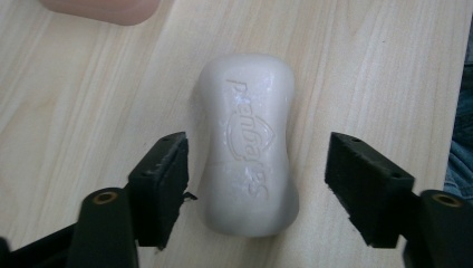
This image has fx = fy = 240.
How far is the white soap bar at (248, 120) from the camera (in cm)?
11.9
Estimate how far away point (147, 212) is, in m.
0.069
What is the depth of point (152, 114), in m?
0.149
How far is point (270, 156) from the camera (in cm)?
11.4
